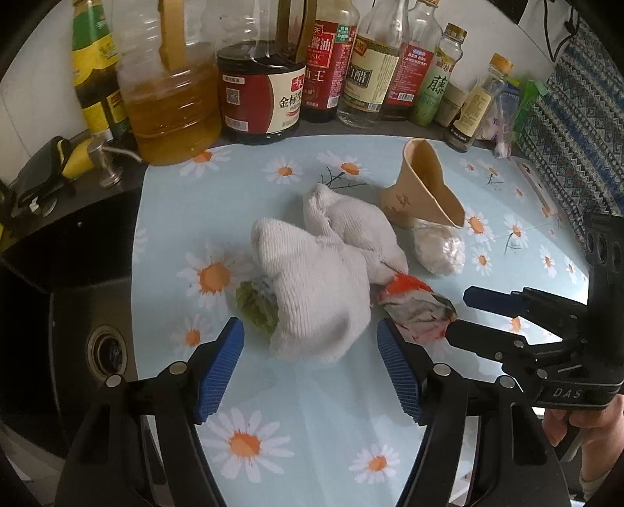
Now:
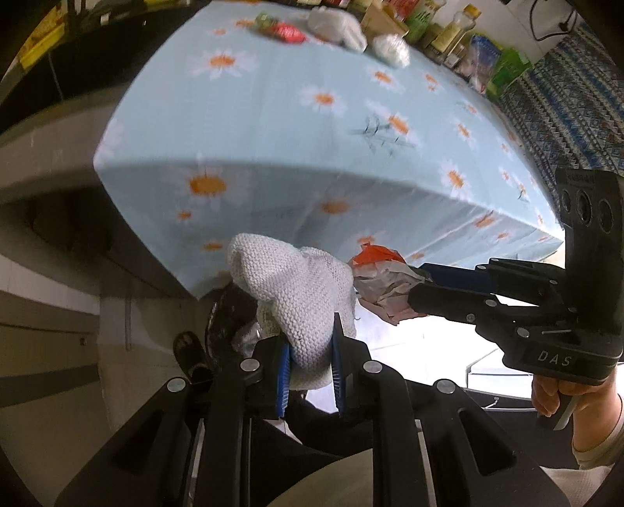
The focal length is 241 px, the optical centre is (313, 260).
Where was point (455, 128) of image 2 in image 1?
hidden
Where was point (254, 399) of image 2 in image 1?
on the gripper
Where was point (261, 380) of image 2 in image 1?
on the gripper
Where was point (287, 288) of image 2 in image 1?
moved
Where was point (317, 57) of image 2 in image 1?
[352, 365]
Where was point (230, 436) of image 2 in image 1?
on the gripper
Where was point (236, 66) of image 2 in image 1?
[268, 455]
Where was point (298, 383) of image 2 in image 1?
on the gripper
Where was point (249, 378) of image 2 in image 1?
on the gripper
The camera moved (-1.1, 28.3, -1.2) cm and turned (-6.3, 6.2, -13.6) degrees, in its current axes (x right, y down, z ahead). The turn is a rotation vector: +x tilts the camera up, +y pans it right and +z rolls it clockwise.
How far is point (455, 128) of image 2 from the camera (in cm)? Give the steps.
Same point in image 1: hidden, so can't triangulate
Depth ≈ 24.0 cm
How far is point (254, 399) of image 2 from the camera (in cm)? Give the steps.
Same point in image 1: it moves with the camera, so can't triangulate
Depth ≈ 6.7 cm
